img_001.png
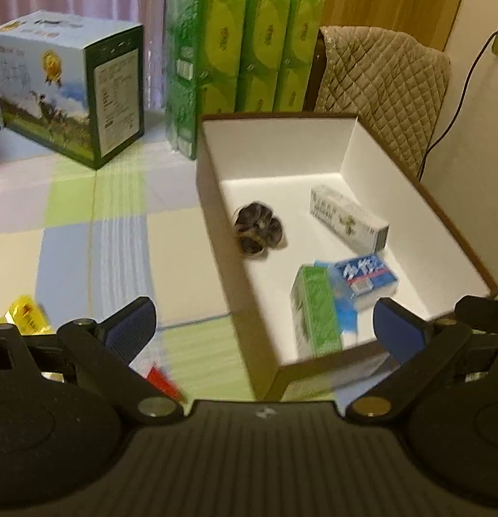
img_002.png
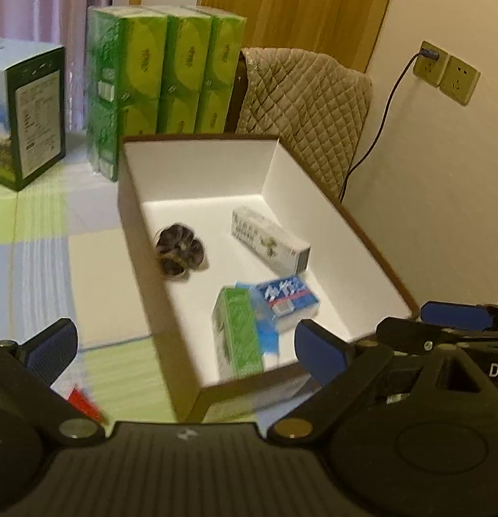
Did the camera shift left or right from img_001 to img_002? Right
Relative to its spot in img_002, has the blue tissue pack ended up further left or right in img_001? Right
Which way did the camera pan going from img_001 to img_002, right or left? Right
